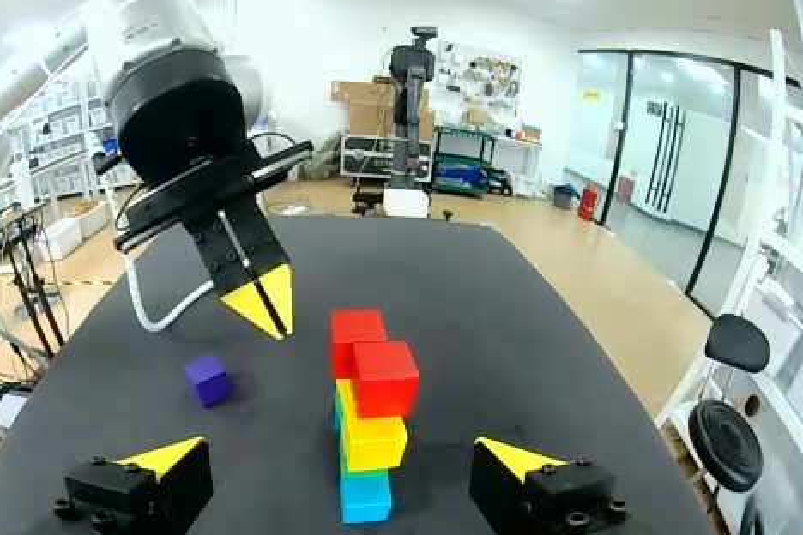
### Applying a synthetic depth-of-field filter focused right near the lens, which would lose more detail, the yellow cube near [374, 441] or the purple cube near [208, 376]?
The purple cube.

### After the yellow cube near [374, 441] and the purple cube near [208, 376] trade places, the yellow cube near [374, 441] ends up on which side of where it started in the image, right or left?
Left.

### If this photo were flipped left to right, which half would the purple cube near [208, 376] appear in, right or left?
Right.

